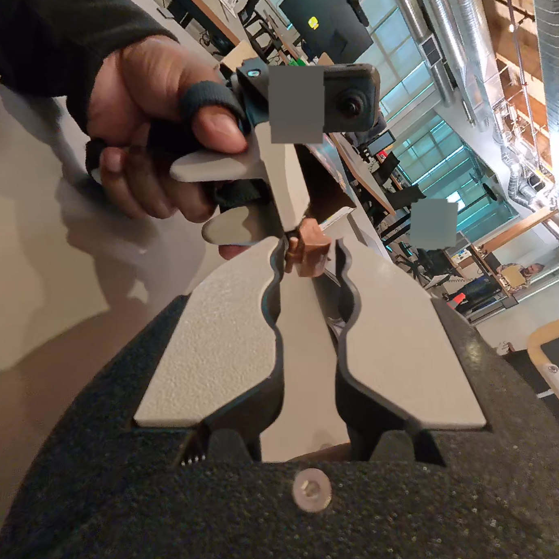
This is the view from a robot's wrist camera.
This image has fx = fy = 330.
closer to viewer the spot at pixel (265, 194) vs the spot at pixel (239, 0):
spot at pixel (265, 194)
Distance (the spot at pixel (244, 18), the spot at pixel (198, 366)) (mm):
4685
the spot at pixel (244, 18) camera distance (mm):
3646
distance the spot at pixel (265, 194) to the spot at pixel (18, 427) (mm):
156
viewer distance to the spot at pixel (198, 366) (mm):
76
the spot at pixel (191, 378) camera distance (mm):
74
